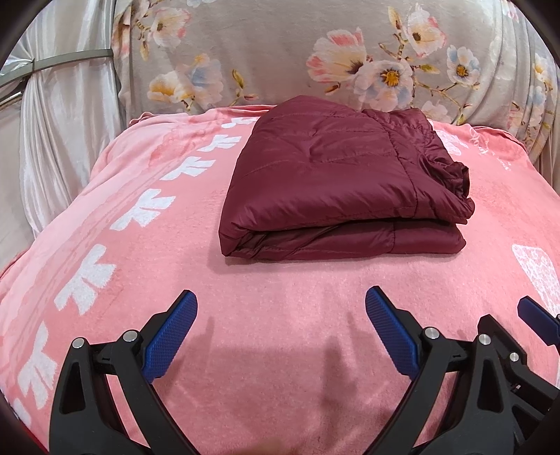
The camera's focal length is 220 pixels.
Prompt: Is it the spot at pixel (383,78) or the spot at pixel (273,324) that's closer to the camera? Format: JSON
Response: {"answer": "spot at pixel (273,324)"}

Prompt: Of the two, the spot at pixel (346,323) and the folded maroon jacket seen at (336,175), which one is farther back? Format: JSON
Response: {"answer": "folded maroon jacket seen at (336,175)"}

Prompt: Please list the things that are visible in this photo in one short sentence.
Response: The photo shows a folded maroon item, a pink cloth with white patterns, a floral fabric, pale grey drapery, and black gripper arms with blue pads.

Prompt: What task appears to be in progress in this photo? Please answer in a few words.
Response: Folding or handling a garment.

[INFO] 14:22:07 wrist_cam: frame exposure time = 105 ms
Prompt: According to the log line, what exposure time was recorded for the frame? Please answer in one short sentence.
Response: The recorded exposure time was 105 ms.

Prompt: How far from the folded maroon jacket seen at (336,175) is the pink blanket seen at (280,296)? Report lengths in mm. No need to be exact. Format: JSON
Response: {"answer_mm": 114}

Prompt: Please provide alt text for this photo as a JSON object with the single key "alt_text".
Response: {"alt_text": "A folded maroon item rests on a pink patterned cloth, with black and blue gripper fingers in the foreground."}

